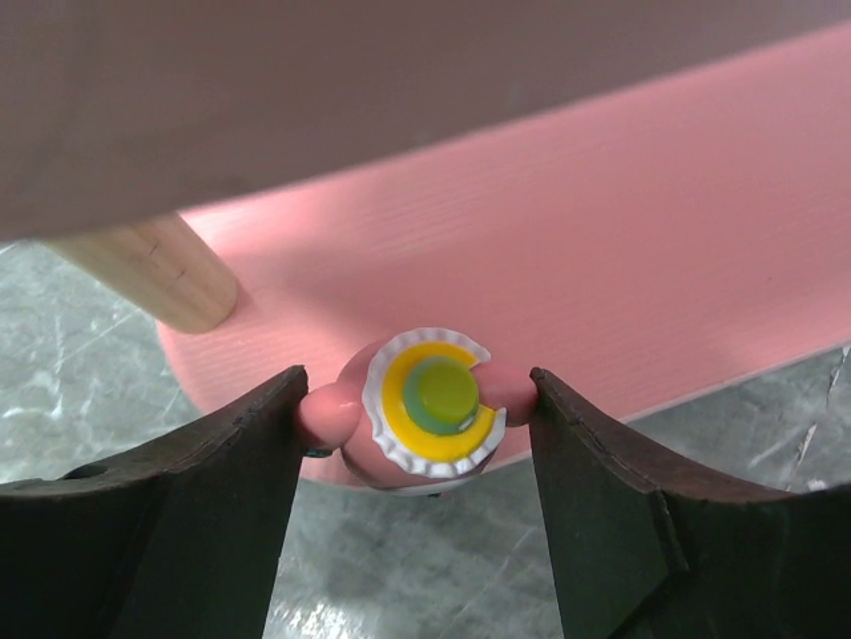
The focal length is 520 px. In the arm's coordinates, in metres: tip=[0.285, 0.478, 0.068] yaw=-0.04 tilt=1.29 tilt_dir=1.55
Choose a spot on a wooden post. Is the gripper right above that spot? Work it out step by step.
Wooden post: pixel (154, 262)
Going straight down, the gripper lands at: (417, 381)
Error right in the image ≈ -0.071 m
Error up in the image ≈ 0.029 m
Image right, in the arm's axes = (cos(yaw), sin(yaw)) = (cos(-0.04), sin(-0.04)) = (0.999, -0.040)
Image up, in the arm's axes = (-sin(yaw), cos(yaw)) = (0.040, 0.999)
Move = error right × image right + error up × image up = -0.071 × (0.999, -0.040) + 0.029 × (0.040, 0.999) = (-0.070, 0.032) m
Target = tip + move = (0.285, 0.478) + (-0.070, 0.032) = (0.215, 0.510) m
Length of the move = √((-0.070)² + 0.032²) = 0.077 m
Lined up (within 0.02 m)? 0.077 ≥ 0.02, so no
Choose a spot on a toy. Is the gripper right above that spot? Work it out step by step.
Toy: pixel (418, 412)
Going straight down, the gripper lands at: (417, 381)
Error right in the image ≈ 0.006 m
Error up in the image ≈ -0.017 m
Image right, in the arm's axes = (cos(yaw), sin(yaw)) = (cos(-0.04), sin(-0.04)) = (0.999, -0.040)
Image up, in the arm's axes = (-sin(yaw), cos(yaw)) = (0.040, 0.999)
Move = error right × image right + error up × image up = 0.006 × (0.999, -0.040) + (-0.017) × (0.040, 0.999) = (0.005, -0.017) m
Target = tip + move = (0.285, 0.478) + (0.005, -0.017) = (0.290, 0.461) m
Length of the move = √(0.005² + (-0.017)²) = 0.018 m
Lined up (within 0.02 m)? 0.018 < 0.02, so yes
